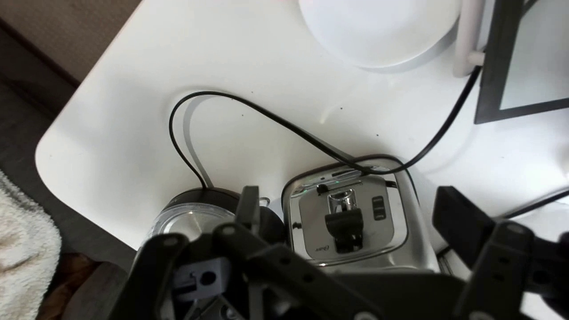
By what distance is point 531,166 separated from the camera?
438mm

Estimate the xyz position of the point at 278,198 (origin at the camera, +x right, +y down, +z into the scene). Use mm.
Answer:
(-13, 56, 491)

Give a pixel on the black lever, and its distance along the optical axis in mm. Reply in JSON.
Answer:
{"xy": [344, 227], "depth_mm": 328}

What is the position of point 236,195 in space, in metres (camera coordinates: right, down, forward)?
(-0.074, 0.050, 0.483)

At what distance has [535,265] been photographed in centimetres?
11.0

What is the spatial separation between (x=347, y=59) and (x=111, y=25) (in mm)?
1044

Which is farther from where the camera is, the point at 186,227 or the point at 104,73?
the point at 186,227

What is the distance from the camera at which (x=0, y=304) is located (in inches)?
36.70

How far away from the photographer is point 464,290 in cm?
7.8

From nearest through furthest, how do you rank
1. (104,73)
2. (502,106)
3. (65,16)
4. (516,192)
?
(502,106) → (104,73) → (516,192) → (65,16)

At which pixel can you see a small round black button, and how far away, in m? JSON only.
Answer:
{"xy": [322, 190], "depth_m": 0.409}

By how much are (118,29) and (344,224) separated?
1.123 m

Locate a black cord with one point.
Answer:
(284,123)

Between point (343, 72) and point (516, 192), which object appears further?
point (516, 192)

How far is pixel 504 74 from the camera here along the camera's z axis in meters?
0.329

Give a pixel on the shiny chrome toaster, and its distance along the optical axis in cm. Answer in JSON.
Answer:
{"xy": [418, 231], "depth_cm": 32.7}

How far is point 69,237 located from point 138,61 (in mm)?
910

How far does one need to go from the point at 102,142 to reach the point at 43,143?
0.088 meters

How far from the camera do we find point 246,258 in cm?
9.6

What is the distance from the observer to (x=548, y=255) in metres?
0.111

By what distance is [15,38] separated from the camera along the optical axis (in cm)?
114.5
